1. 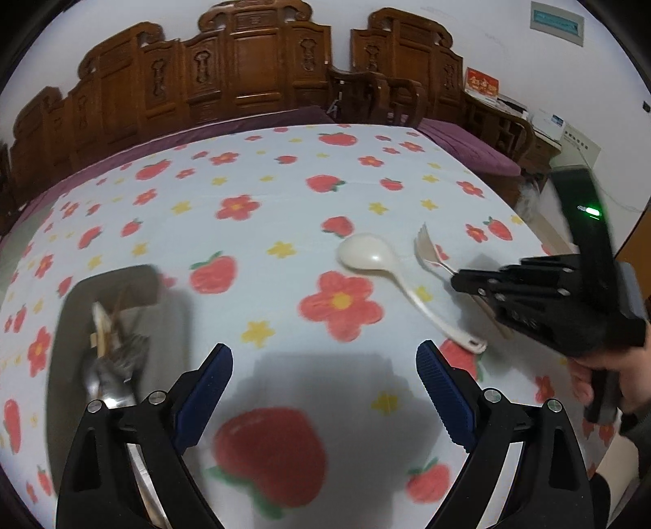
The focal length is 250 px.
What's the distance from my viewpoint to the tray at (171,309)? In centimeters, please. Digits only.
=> 19.6
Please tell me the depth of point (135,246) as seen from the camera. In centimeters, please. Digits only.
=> 24.6
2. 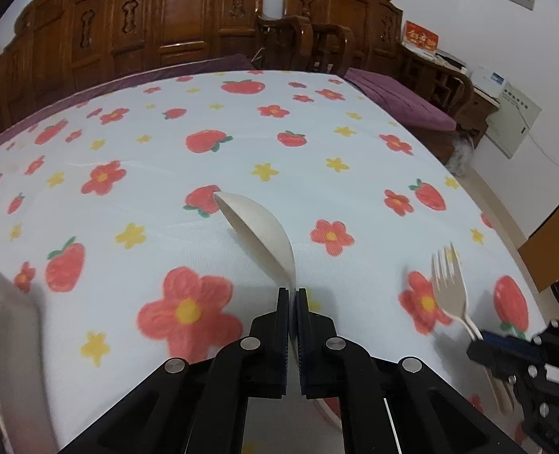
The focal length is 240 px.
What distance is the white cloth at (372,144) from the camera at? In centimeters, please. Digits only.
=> 30.2
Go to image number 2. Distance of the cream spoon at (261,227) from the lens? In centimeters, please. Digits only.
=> 12.2
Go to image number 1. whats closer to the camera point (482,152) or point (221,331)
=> point (221,331)
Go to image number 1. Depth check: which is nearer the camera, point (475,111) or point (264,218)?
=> point (264,218)
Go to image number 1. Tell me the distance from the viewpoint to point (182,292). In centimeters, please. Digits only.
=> 21.0
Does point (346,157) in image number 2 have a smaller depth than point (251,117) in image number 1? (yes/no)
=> Yes
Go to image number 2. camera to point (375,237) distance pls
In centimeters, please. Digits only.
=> 20.0
